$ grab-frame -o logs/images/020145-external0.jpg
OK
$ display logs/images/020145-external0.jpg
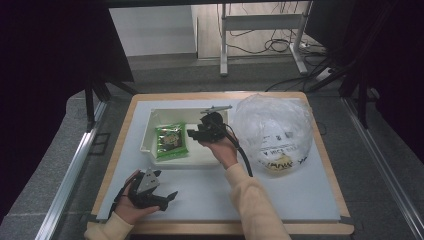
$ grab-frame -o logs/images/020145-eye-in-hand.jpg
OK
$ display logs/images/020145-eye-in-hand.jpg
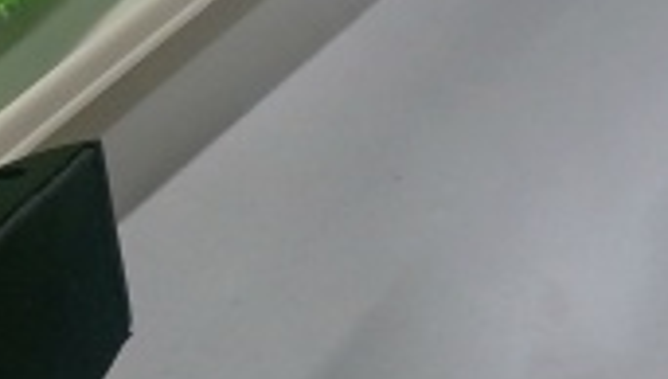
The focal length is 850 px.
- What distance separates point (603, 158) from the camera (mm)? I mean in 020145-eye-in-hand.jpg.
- approx. 144 mm
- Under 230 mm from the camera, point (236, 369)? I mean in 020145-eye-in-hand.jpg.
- yes
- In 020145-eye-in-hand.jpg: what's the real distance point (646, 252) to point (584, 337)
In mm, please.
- approx. 18 mm
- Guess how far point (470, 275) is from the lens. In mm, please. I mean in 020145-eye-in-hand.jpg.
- approx. 137 mm
